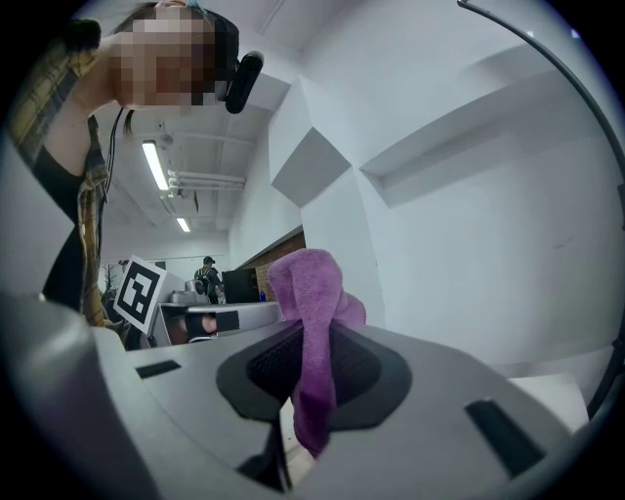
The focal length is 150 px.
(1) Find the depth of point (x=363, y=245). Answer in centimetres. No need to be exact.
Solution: Around 49cm.
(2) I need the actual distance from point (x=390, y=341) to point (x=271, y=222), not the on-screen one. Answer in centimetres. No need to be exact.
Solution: I'd say 140cm.
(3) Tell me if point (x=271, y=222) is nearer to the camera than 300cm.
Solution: Yep
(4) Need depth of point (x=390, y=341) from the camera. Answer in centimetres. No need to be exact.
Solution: Estimated at 7cm.
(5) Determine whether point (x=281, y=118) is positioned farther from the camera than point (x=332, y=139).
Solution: Yep
